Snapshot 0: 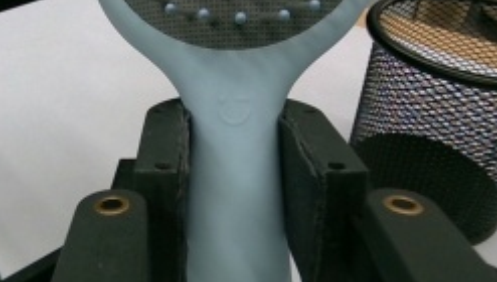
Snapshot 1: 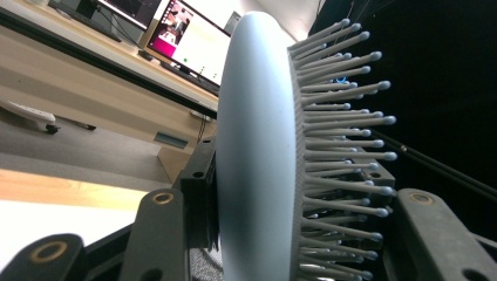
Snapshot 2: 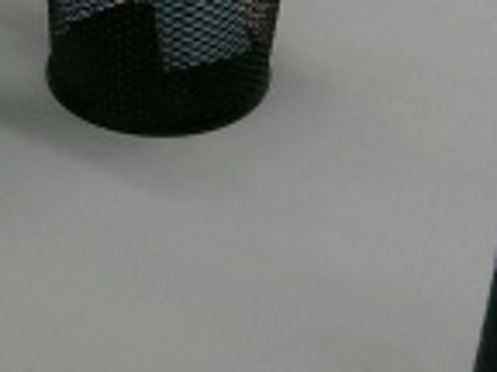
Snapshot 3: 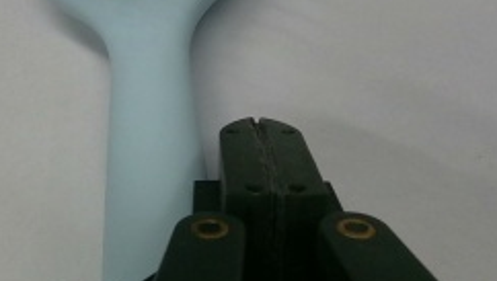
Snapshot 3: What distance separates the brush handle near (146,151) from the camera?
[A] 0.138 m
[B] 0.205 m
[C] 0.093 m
[C]

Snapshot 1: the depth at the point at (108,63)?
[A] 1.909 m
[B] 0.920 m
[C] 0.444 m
[B]

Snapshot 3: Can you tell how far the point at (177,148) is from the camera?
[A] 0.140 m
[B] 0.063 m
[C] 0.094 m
[C]

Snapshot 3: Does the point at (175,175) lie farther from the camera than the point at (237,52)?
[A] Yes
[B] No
[B]

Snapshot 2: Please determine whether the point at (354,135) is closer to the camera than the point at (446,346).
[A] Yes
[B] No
[B]

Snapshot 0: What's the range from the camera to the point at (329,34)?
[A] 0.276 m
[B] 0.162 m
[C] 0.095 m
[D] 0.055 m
[C]

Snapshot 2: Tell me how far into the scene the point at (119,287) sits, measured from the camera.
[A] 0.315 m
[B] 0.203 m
[B]

